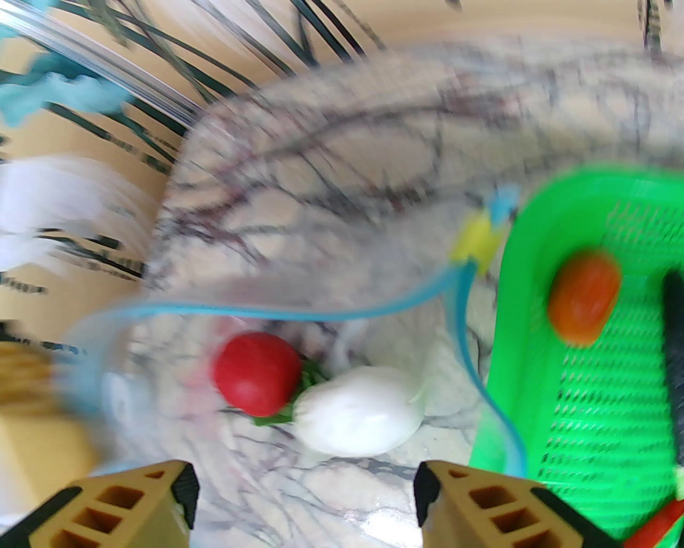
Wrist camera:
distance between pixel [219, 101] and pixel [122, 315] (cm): 40.7
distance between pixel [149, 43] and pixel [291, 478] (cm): 62.3
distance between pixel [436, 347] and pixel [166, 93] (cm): 61.9
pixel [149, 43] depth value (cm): 43.3
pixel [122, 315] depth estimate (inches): 22.4
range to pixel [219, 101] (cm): 54.7
